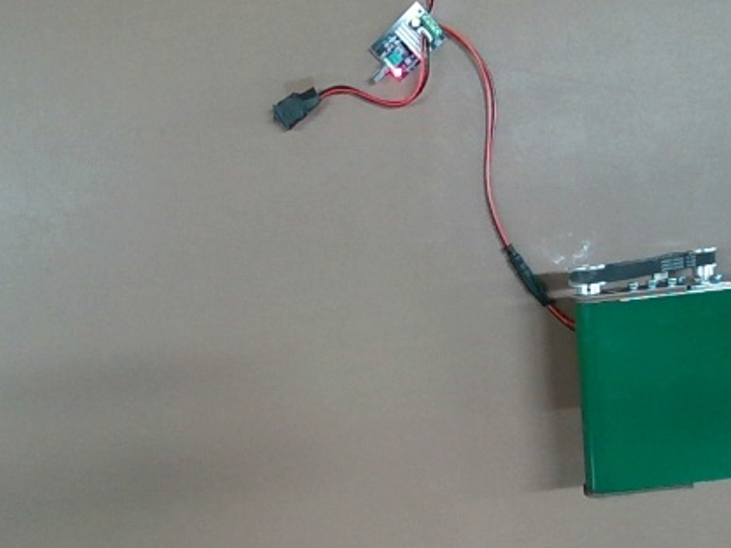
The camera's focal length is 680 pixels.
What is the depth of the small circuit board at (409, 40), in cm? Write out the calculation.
Real size ≈ 6.3 cm
Opposite edges: (372, 78), (431, 19)
Apparent size = sqrt((431 - 372)^2 + (78 - 19)^2) = 83 px
Depth = focal length * real size / apparent size = 680 * 6.3 / 83 = 51.6 cm
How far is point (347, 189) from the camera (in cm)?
55.3
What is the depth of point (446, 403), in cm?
58.2
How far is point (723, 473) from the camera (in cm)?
51.4
